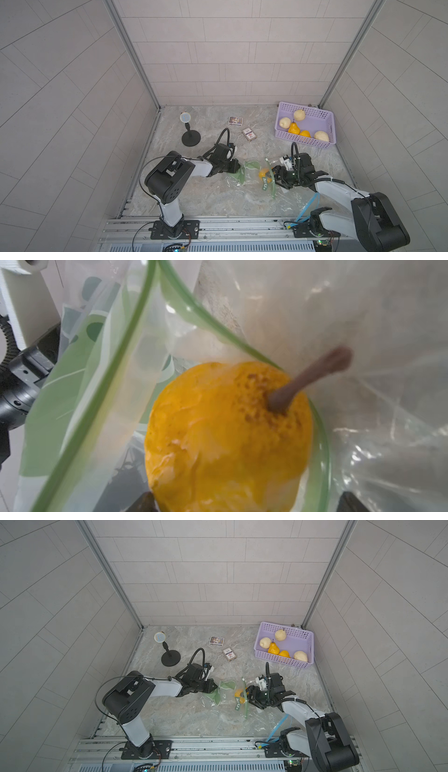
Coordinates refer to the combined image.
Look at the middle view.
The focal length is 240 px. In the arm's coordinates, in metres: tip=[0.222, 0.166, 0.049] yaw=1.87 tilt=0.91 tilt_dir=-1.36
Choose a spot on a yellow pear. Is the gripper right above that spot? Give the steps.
Yellow pear: pixel (228, 456)
Spot straight below the gripper: (247, 501)
Offset right in the picture ≈ 0.005 m, after correcting for the viewing angle (in raw pixels, the point is left of the landing spot)
Offset up in the picture ≈ 0.031 m
Picture right, in the arm's axes = (cos(yaw), sin(yaw)) = (cos(1.87), sin(1.87)) = (-0.295, 0.956)
Picture up, in the arm's axes = (-sin(yaw), cos(yaw)) = (-0.956, -0.295)
Move = offset right × picture right + offset up × picture up = 0.005 × (-0.295, 0.956) + 0.031 × (-0.956, -0.295) = (-0.031, -0.004) m
Goal = tip + move = (0.222, 0.166) + (-0.031, -0.004) = (0.191, 0.162) m
Distance to move = √((-0.031)² + (-0.004)²) = 0.031 m
Lined up (within 0.02 m)? 0.031 ≥ 0.02, so no
